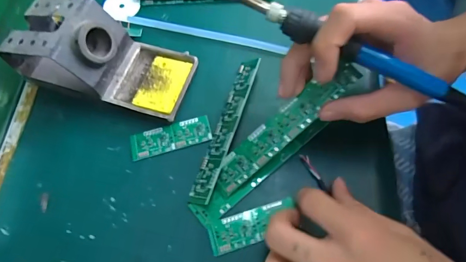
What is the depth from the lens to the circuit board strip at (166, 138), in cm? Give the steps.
Opposite edges: (130, 149), (211, 127)
True span parallel to the image plane: about 7.5 cm
Span in the image = sqrt((211 - 130)^2 + (149 - 127)^2) = 84 px
Focal length: about 350 px
Depth = focal length * true span / span in the image = 350 * 7.5 / 84 = 31.2 cm
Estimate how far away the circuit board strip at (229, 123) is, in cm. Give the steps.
Opposite edges: (254, 59), (196, 205)
True span parallel to the image plane: about 14.0 cm
Span in the image = sqrt((254 - 196)^2 + (205 - 59)^2) = 157 px
Depth = focal length * true span / span in the image = 350 * 14.0 / 157 = 31.2 cm
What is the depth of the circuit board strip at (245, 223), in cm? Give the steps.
Opposite edges: (208, 233), (293, 205)
True span parallel to the image plane: about 7.1 cm
Span in the image = sqrt((293 - 208)^2 + (233 - 205)^2) = 89 px
Depth = focal length * true span / span in the image = 350 * 7.1 / 89 = 27.9 cm
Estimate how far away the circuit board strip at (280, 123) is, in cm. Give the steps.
Opposite edges: (216, 189), (355, 67)
True span parallel to the image plane: about 14.7 cm
Span in the image = sqrt((355 - 216)^2 + (189 - 67)^2) = 185 px
Depth = focal length * true span / span in the image = 350 * 14.7 / 185 = 27.8 cm
